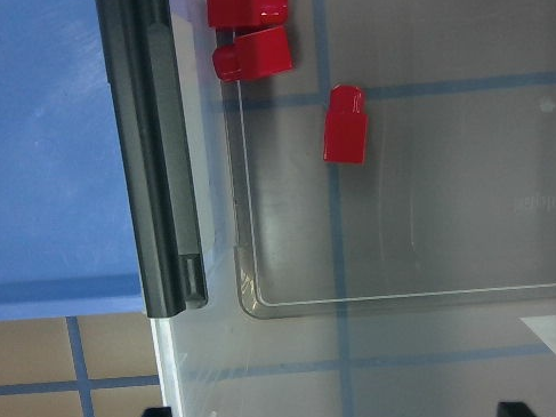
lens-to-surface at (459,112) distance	17.3in.
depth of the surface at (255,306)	18.8in.
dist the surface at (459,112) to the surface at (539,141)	2.9in.
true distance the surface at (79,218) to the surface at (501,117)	14.5in.
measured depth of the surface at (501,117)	17.3in.
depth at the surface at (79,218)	18.5in.
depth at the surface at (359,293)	18.7in.
